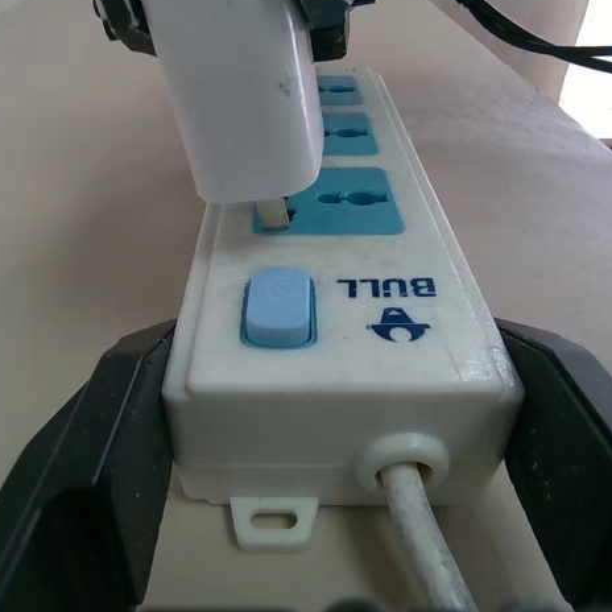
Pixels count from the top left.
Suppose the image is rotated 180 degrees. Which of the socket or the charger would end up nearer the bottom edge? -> The charger.
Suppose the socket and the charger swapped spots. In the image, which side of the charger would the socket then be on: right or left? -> Left.
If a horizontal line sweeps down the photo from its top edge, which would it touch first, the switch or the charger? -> The charger.
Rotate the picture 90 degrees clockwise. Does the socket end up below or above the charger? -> Below.
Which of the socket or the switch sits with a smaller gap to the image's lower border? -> The switch.
